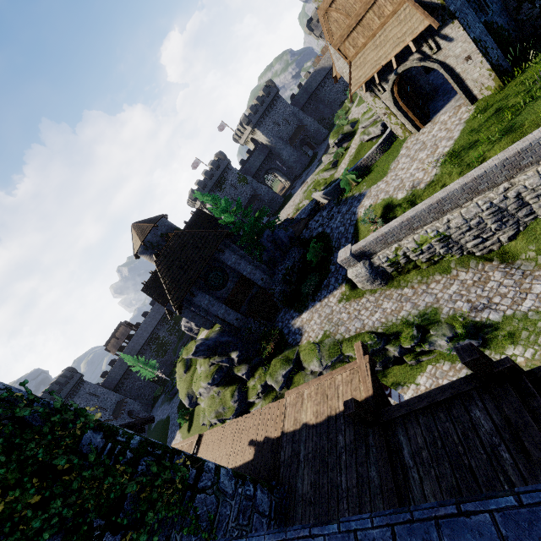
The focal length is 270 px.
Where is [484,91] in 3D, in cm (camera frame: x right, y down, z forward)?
(1066, -890, 1346)

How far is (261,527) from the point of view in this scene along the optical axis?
7391mm

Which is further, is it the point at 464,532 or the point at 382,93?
the point at 382,93

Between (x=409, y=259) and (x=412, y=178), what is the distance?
4.53 meters

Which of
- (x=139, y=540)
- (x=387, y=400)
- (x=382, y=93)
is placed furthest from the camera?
(x=382, y=93)

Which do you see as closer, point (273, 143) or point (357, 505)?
point (357, 505)

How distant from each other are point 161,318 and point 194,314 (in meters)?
29.8

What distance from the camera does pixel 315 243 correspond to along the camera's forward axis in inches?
870

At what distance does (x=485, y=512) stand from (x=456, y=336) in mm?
12629

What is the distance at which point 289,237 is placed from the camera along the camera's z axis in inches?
901

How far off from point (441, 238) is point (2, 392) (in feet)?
54.4

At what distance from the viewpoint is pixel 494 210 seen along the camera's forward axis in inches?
459

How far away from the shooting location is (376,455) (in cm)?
656

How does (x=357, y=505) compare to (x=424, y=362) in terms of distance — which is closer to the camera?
(x=357, y=505)

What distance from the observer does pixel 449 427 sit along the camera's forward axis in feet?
18.8

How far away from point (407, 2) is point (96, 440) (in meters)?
19.7

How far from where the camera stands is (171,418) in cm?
3888

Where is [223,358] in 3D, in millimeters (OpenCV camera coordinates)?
(-3612, 6802, 20828)

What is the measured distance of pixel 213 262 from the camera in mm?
21156

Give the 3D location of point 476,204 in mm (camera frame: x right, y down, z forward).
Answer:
(9084, -2928, 11938)

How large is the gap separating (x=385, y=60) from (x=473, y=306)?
13.1 m

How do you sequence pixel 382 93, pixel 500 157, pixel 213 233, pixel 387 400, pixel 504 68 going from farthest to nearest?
pixel 213 233, pixel 382 93, pixel 504 68, pixel 500 157, pixel 387 400

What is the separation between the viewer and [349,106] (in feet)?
163
